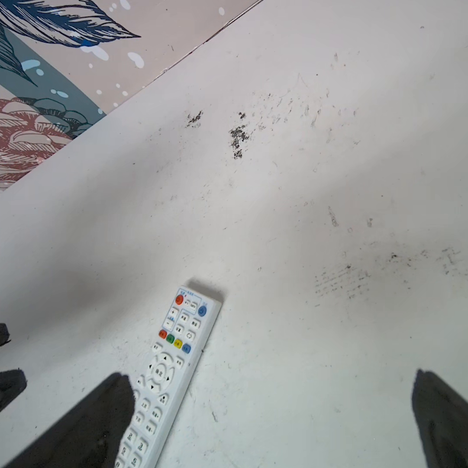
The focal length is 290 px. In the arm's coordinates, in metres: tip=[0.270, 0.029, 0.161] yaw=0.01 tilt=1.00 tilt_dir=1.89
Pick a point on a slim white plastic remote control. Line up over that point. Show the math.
Slim white plastic remote control: at (168, 366)
Where the gripper would land: (356, 380)
Offset right in the picture ≈ -0.166 m
Offset up in the picture ≈ 0.012 m
Picture right, in the arm's axes = (cos(yaw), sin(yaw)) = (cos(0.01), sin(0.01)) = (1.000, 0.010)
Picture up, in the arm's axes = (-sin(yaw), cos(yaw)) = (-0.010, 1.000)
Move = offset right * picture right + offset up * picture up = -0.166 * (1.000, 0.010) + 0.012 * (-0.010, 1.000) = (-0.166, 0.010) m
Target = tip + move = (0.270, 0.029) + (-0.166, 0.010) = (0.104, 0.039) m
Length of the move = sqrt((-0.166)^2 + 0.010^2) = 0.166 m
Lined up before moving (within 0.02 m)? 0.166 >= 0.02, so no
